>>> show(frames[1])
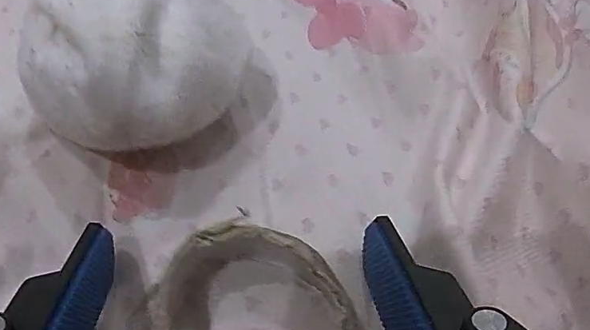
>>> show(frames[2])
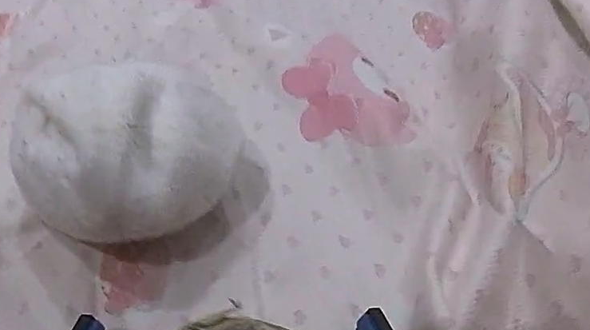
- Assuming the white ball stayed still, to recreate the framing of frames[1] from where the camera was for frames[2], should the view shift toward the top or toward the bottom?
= toward the bottom
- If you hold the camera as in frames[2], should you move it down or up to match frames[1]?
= down
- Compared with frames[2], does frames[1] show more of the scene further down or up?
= down
